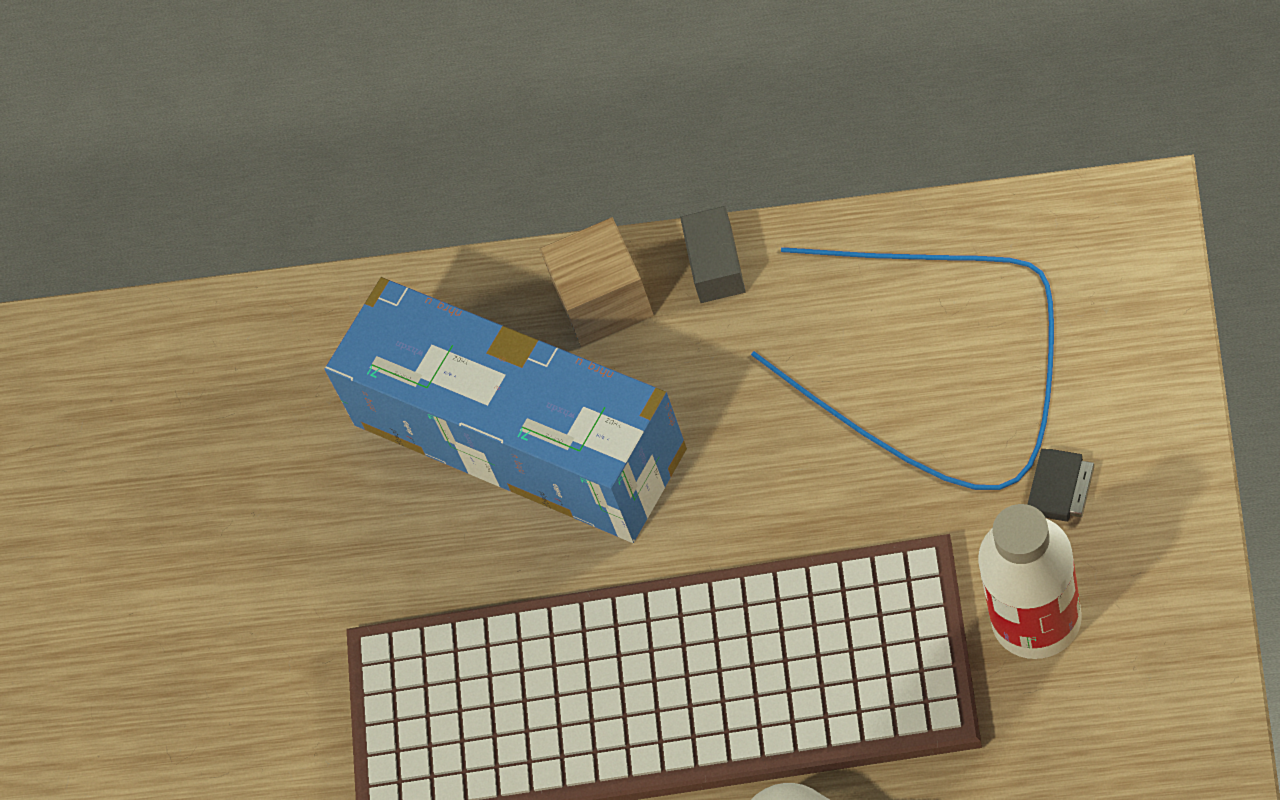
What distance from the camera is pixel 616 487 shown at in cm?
200.7

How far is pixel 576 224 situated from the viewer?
304.5cm

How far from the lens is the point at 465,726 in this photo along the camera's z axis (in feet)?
6.597

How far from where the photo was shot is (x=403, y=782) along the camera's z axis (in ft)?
6.576

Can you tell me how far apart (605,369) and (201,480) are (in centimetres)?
27.5

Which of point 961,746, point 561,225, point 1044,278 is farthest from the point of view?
point 561,225

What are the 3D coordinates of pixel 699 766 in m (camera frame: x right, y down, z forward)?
(0.034, 0.207, 1.978)

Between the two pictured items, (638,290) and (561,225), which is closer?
(638,290)

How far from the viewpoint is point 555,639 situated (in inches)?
79.78

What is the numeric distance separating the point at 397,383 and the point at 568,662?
0.193 meters

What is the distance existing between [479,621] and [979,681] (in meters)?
0.293

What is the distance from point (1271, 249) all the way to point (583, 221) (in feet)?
1.935

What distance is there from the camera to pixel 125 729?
6.780ft

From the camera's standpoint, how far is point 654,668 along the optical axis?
79.15 inches

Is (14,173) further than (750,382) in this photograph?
Yes

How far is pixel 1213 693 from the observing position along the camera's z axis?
1960mm

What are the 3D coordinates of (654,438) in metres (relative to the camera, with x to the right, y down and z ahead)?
(0.008, 0.022, 2.033)
